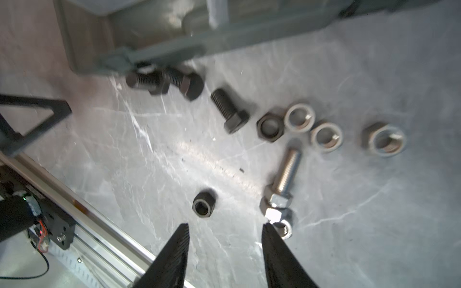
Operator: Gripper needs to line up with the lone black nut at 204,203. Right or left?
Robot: left
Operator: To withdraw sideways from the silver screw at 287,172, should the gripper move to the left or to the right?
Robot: left
